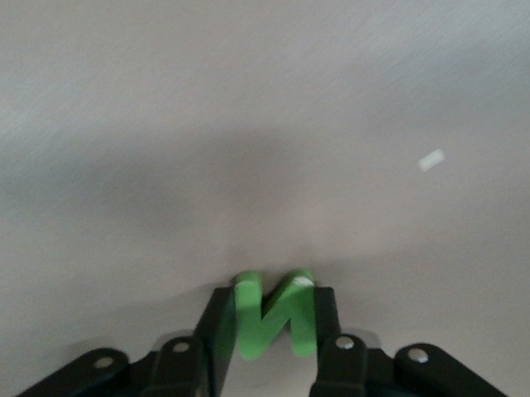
> The green zigzag letter at (290, 306), left or right of the fingertips, and how much in centimeters? Tell me briefly.
Should be 0.7 cm to the right.
> Seen from my wrist camera, is the green zigzag letter at (290, 306) above or below my line, and how far in centimeters? Tell me briefly.
0.5 cm up in the wrist view.
